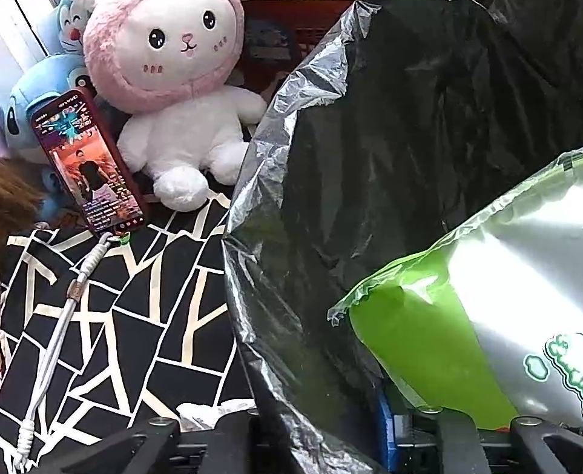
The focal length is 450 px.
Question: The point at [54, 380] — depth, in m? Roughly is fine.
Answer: Roughly 0.39 m.

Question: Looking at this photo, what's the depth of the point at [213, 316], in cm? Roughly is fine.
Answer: Around 38 cm.

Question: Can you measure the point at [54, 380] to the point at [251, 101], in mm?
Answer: 354 mm or so.

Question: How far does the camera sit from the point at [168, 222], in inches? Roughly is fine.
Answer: Looks like 18 in.

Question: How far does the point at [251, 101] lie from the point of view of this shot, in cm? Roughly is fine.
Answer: I'd estimate 49 cm.

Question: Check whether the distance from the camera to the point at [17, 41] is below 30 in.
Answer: yes

